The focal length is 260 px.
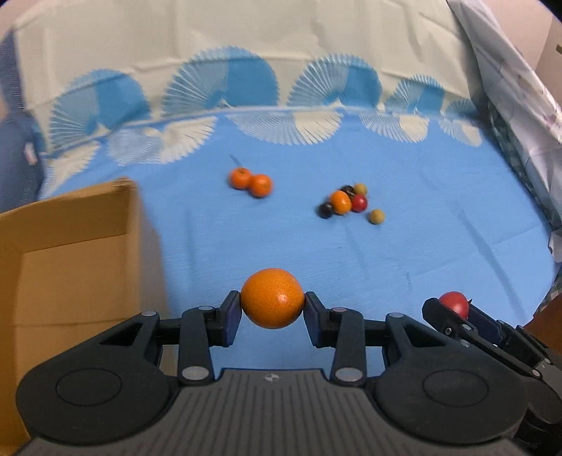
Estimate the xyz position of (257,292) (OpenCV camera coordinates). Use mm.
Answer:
(-9, 30, 135)

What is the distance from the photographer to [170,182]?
445 millimetres

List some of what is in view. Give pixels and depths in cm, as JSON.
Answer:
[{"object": "cardboard box", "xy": [70, 242], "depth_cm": 32.1}, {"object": "orange", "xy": [272, 298], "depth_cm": 13.2}, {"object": "blue cloth", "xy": [404, 239], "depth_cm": 41.4}]

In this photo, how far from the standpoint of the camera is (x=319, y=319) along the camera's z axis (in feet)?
0.35

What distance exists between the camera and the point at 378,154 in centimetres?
53.2

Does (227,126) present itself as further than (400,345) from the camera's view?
Yes

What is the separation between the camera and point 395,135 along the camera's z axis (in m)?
0.58

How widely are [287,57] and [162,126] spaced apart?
327mm

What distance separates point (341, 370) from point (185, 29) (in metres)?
0.60

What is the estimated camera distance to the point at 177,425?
4.0 centimetres

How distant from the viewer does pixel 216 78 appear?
48.9 cm

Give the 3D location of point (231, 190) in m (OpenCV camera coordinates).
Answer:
(-0.074, -0.075, 0.441)

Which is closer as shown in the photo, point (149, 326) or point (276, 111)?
point (149, 326)

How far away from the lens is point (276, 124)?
55.1cm

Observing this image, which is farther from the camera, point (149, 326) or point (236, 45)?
point (236, 45)

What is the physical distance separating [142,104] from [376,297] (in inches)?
23.36

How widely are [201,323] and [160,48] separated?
562 mm

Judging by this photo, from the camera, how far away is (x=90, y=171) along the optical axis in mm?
455
